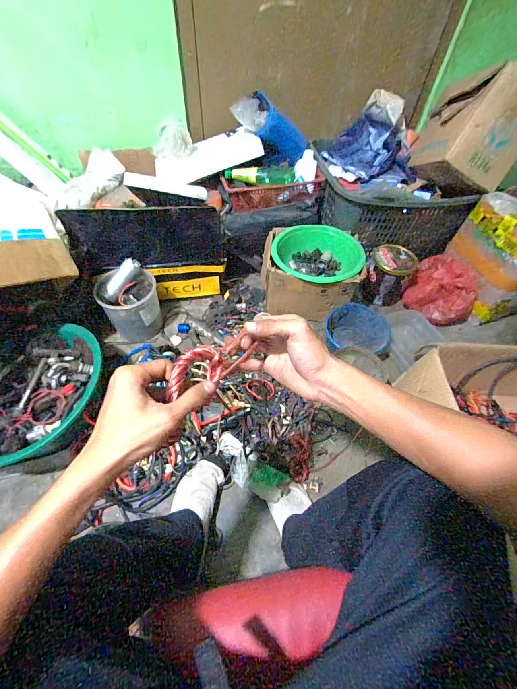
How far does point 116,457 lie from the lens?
27.3 centimetres

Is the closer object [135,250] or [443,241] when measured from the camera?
[135,250]

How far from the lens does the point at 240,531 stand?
2.263ft

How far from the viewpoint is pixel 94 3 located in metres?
0.773

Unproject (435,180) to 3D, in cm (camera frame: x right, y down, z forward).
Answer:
(56.9, -52.7, 100.6)

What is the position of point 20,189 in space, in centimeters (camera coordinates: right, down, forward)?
(-70.6, -46.1, 92.8)

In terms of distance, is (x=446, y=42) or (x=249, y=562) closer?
(x=249, y=562)

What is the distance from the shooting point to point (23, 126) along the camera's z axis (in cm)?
90.9

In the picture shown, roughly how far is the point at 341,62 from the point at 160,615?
1539mm

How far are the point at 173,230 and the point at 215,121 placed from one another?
16.84 inches

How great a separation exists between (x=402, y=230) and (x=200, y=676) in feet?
3.910

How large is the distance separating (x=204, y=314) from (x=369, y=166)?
0.772 m

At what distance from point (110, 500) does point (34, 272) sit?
0.541 metres

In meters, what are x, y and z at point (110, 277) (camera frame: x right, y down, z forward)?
(-0.426, -0.191, 0.897)

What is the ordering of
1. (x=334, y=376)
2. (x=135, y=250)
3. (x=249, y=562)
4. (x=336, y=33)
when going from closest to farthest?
(x=334, y=376) → (x=249, y=562) → (x=135, y=250) → (x=336, y=33)

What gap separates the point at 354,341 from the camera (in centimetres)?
102.6

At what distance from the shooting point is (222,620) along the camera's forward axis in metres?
0.439

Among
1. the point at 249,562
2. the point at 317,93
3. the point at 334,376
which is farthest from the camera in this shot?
the point at 317,93

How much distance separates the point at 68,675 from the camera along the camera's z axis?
0.335 metres

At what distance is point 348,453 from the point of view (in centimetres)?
79.7

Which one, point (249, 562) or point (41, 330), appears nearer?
point (249, 562)

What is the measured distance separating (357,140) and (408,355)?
0.785 meters

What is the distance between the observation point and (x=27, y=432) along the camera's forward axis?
70.5 centimetres
